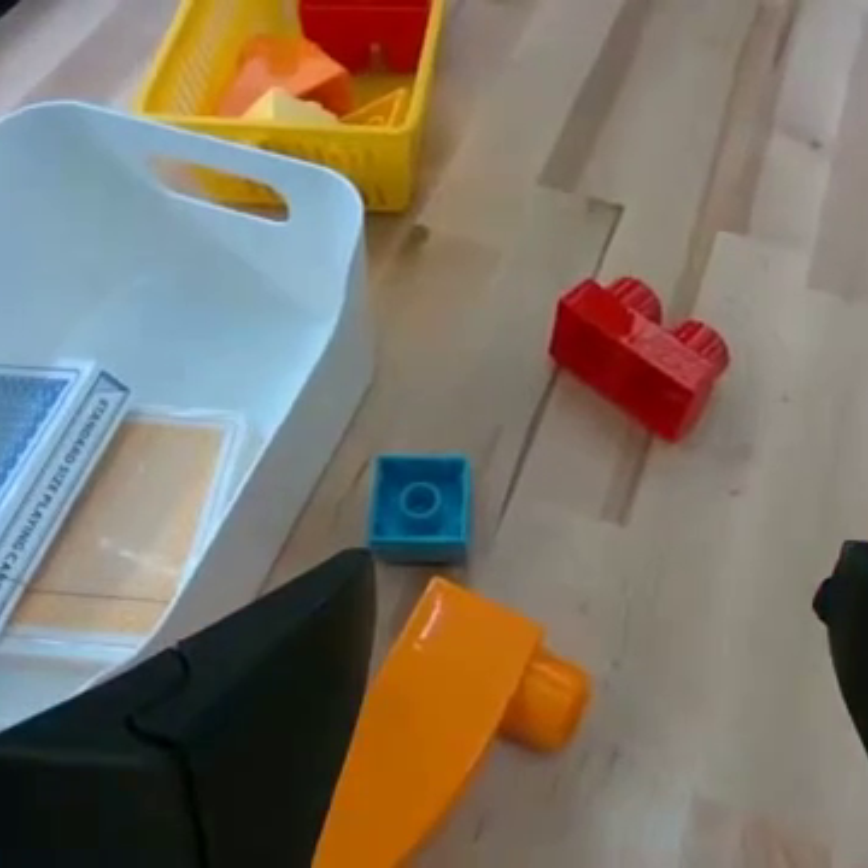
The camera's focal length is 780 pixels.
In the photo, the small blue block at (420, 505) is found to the left of the gripper.
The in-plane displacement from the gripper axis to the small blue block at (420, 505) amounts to 4.8 cm left and 5.6 cm down.
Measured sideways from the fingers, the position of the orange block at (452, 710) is 3.3 cm left.
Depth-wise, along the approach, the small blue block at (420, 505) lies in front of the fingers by 14.6 cm.
